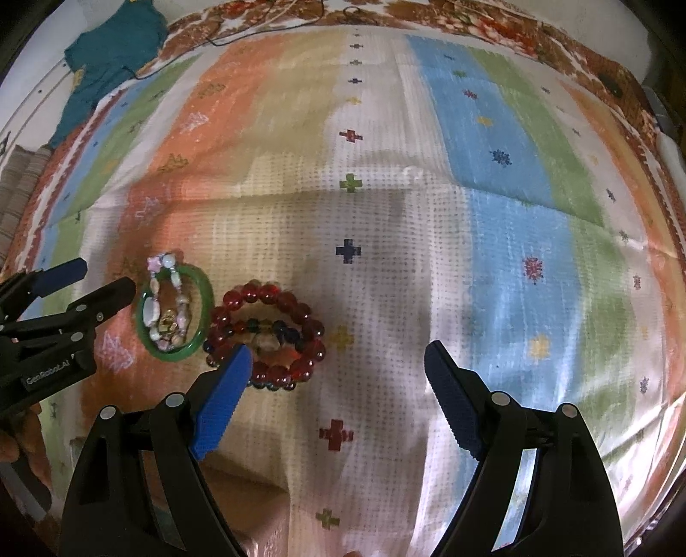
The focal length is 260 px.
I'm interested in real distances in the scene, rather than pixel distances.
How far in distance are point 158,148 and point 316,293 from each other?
266 millimetres

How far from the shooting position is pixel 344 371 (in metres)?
0.147

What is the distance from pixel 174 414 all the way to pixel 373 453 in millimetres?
112

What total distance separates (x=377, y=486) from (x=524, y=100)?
450 mm

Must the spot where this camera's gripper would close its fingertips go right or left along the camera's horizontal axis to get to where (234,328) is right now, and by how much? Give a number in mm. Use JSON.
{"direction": "left", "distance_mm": 71}

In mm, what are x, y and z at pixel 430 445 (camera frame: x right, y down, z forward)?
(52, 97, 126)

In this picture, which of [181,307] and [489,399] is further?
[181,307]

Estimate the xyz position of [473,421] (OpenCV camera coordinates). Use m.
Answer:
(0.039, 0.042, 0.063)

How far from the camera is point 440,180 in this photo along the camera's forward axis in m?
0.176

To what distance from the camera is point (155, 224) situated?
0.189 m

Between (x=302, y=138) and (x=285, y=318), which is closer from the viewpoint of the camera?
(x=285, y=318)

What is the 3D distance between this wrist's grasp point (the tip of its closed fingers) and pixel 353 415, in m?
0.042

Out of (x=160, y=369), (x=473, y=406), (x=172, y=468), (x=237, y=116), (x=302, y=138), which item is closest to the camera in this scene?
(x=172, y=468)

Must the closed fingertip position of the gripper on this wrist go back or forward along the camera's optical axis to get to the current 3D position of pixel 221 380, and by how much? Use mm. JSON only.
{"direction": "back", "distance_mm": 47}

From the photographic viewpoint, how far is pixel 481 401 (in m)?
0.068

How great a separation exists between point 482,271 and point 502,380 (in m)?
0.074

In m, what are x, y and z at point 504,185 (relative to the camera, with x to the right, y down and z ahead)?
(0.138, -0.081, 0.184)

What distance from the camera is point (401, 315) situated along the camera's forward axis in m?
0.154

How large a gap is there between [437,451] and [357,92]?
320mm

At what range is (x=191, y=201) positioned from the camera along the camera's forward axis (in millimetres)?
193

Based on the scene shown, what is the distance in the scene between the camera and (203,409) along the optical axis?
0.066m

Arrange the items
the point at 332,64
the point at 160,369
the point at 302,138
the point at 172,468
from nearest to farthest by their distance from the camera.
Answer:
the point at 172,468
the point at 160,369
the point at 302,138
the point at 332,64

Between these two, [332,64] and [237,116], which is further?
[332,64]

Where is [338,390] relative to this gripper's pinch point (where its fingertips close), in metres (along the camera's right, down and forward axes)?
(-0.003, 0.027, 0.014)

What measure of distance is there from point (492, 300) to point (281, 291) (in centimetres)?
13.8

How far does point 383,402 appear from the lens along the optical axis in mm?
138

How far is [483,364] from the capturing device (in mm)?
143
